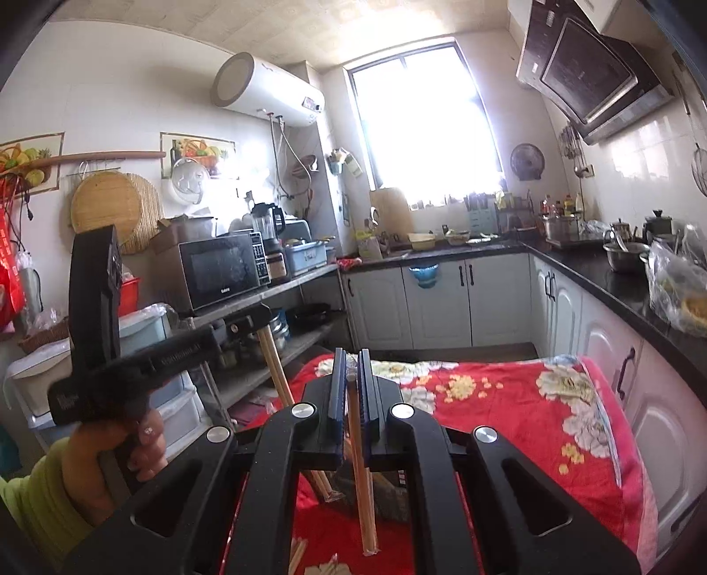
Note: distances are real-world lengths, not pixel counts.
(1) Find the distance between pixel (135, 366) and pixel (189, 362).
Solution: 0.1 feet
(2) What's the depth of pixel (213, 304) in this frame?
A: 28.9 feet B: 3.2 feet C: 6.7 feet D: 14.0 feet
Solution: B
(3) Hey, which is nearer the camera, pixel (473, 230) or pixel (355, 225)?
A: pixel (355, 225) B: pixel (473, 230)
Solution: B
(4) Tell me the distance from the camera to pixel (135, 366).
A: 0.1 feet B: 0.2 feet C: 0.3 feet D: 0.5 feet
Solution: C
